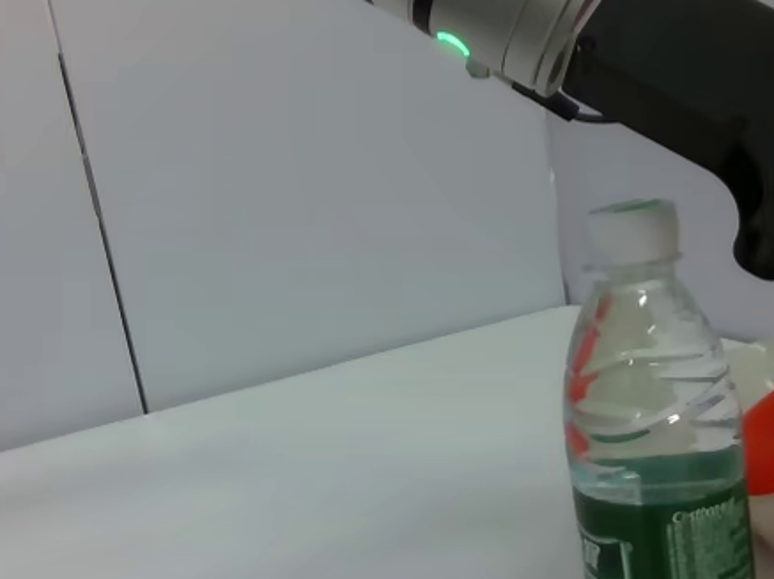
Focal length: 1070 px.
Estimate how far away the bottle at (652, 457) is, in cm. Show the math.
Real span ≈ 5.9 cm
Opposite edges: (569, 464), (742, 450)
Span in the image = sqrt((742 - 569)^2 + (464 - 450)^2) = 174 px
Distance = focal length * real span / span in the image = 1070 * 5.9 / 174 = 36.3 cm
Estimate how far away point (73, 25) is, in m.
0.830
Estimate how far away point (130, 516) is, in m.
0.670
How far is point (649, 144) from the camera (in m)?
0.840
